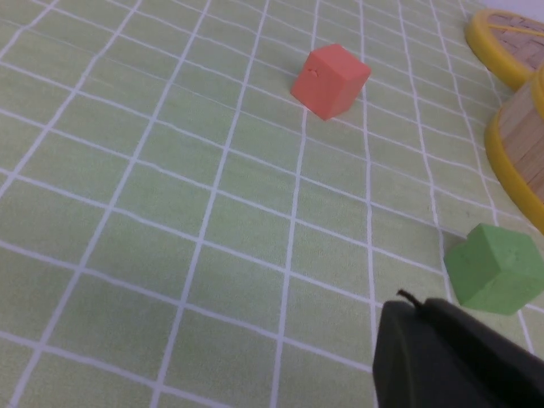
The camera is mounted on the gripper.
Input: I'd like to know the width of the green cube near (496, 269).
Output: 5.4 cm
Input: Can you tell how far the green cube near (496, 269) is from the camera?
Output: 27.3 cm
